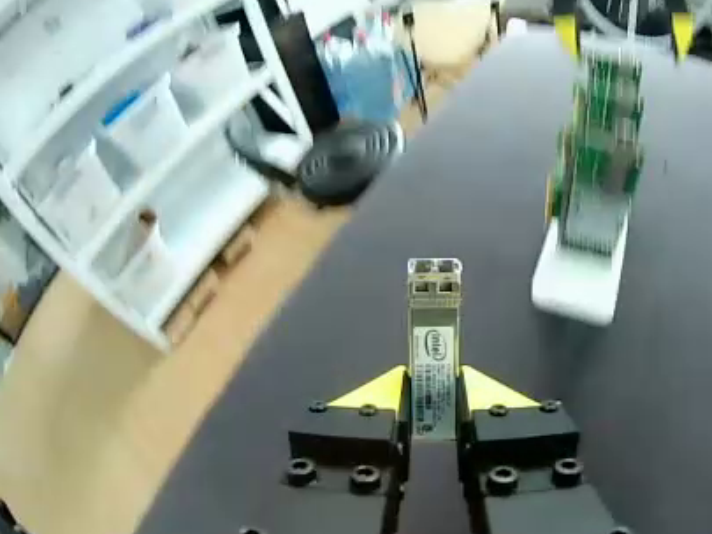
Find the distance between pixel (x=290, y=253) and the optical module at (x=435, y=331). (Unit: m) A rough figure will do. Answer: About 1.5m
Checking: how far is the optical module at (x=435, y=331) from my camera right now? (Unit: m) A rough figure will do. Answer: About 0.1m
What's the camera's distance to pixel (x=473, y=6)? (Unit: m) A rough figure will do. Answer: About 1.2m
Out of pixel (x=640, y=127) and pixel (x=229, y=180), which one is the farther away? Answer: Pixel (x=229, y=180)
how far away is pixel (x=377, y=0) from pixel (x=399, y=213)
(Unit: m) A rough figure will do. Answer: About 2.5m
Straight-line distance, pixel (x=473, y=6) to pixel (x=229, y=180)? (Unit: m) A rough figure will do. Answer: About 1.4m
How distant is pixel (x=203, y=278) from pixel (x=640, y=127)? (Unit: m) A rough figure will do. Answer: About 1.6m
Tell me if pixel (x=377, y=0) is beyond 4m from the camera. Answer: No
